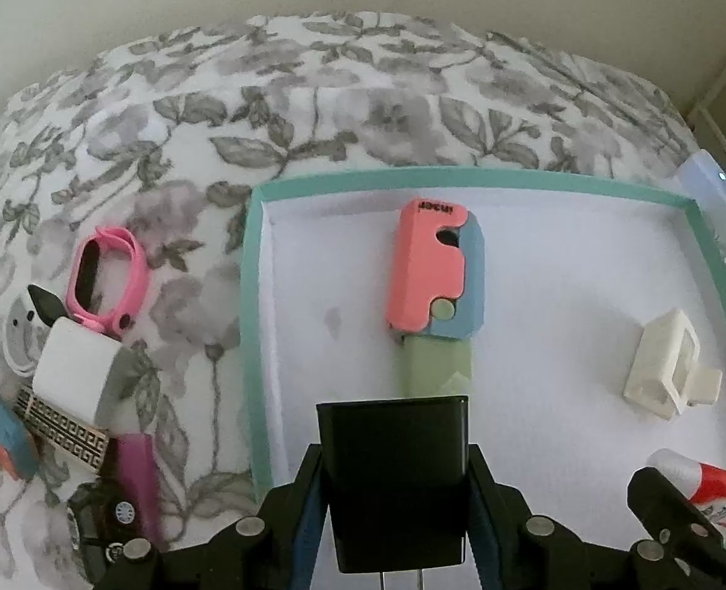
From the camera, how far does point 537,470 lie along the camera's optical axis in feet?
0.479

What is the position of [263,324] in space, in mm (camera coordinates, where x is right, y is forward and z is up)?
(-44, 167, -12)

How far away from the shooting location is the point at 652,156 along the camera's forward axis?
25.4 centimetres

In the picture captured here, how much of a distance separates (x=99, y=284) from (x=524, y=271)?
238 mm

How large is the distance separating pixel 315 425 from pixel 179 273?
10.9 centimetres

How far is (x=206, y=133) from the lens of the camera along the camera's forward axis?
0.773 ft

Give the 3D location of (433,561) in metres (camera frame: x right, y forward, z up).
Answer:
(0.019, 0.086, -0.073)

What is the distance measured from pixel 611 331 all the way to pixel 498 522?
0.503 feet

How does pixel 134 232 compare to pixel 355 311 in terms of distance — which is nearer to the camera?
pixel 355 311

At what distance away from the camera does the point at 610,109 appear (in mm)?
277

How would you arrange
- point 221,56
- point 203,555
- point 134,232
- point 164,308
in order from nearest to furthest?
1. point 203,555
2. point 164,308
3. point 134,232
4. point 221,56

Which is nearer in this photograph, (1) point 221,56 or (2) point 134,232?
(2) point 134,232

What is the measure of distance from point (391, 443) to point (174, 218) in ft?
0.600

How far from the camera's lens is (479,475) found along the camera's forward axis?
8.9 centimetres

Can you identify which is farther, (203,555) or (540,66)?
(540,66)

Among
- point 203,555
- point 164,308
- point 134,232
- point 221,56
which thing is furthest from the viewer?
point 221,56

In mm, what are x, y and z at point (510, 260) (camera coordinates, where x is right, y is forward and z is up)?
(77, 191, 20)

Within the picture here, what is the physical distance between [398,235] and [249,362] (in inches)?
3.49

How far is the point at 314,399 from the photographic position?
16.0 centimetres

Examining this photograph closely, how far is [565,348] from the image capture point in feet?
0.562

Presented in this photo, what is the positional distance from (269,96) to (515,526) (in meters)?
0.269

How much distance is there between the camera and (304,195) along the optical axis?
0.602 ft

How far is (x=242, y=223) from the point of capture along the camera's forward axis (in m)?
0.201
